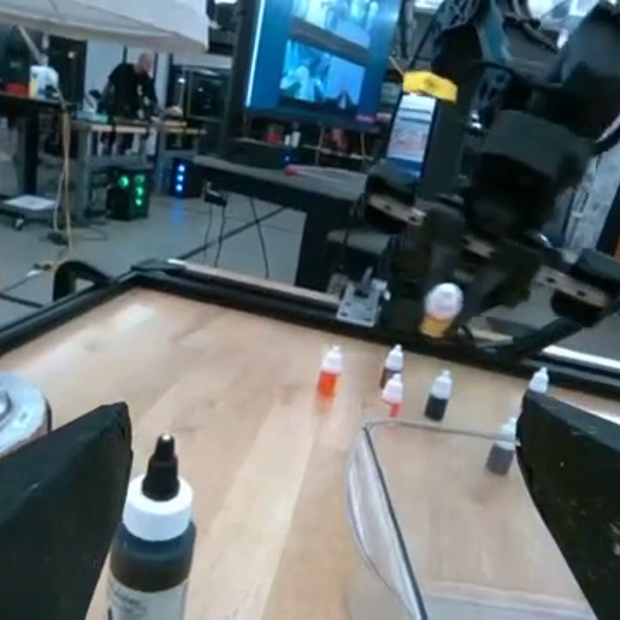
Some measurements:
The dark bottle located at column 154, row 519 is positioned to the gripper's left.
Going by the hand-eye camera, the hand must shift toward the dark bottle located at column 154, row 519 down.
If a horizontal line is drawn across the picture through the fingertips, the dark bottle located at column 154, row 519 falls below it.
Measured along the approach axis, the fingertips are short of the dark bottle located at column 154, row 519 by 8.3 cm.
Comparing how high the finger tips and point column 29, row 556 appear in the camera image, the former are higher.
